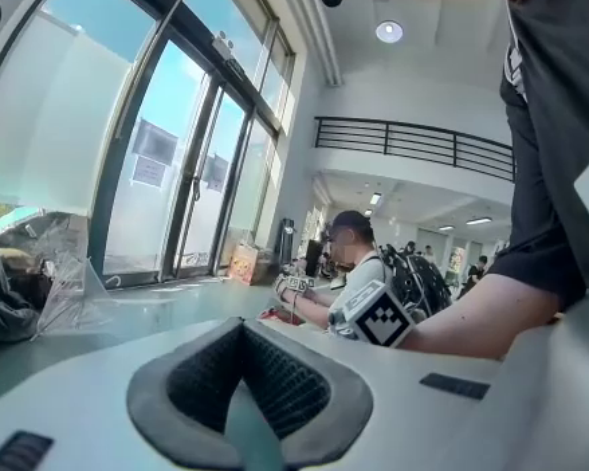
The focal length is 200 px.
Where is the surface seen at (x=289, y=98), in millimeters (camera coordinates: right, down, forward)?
(7, -2544, 3346)

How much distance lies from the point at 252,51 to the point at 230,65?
2.852ft

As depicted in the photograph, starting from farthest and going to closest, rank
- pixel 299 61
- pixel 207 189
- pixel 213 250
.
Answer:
pixel 299 61 > pixel 213 250 > pixel 207 189

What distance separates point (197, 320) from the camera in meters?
1.434

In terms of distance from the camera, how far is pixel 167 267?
1789 mm

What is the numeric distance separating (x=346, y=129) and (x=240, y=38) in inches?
118.37

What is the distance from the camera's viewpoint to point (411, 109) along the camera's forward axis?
3.919 m

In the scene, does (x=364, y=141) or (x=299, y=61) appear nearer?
(x=299, y=61)

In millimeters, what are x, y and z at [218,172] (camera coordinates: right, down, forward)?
(-899, -765, 2228)

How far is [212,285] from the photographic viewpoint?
7.519ft

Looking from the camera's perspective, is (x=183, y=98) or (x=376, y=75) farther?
(x=376, y=75)

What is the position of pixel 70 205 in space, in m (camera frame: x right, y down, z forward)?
(-1.511, -0.180, 0.843)

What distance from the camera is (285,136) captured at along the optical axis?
11.043ft

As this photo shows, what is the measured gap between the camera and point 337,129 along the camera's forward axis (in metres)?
4.352

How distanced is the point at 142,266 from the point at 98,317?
2.351 feet

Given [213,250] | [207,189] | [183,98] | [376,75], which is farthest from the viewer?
[376,75]

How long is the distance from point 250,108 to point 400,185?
11.421 feet

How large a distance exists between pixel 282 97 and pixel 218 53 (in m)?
1.936

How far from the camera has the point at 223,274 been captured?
2.743m

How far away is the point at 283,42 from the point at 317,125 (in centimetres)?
195.6

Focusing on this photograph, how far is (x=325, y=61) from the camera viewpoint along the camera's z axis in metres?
3.662

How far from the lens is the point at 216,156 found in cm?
213.4
